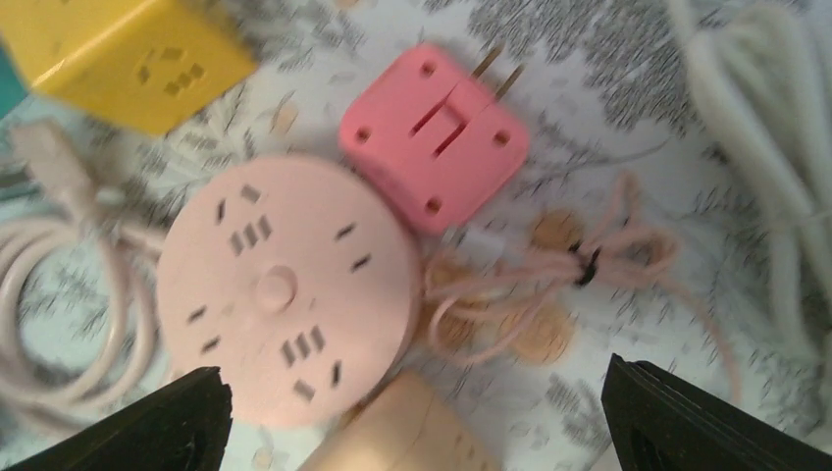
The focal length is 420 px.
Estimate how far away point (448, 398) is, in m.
0.172
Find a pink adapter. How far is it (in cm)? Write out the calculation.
Position in the image: (435, 142)
Edge pixels: (388, 69), (502, 183)
Span in pixels = sqrt((502 - 388)**2 + (183 - 69)**2) = 161 px
Actual span ~ 6.4 cm
Depth = focal length * actual span / span in pixels = 420 * 6.4 / 161 = 16.7 cm
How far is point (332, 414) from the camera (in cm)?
15.1
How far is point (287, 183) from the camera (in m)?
0.157
